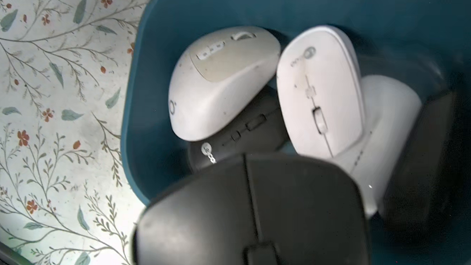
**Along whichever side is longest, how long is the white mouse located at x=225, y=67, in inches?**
4.0

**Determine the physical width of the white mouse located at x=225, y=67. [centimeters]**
6.1

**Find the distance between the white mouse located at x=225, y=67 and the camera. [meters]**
0.172

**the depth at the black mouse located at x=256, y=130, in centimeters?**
19.5

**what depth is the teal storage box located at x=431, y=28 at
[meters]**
0.158

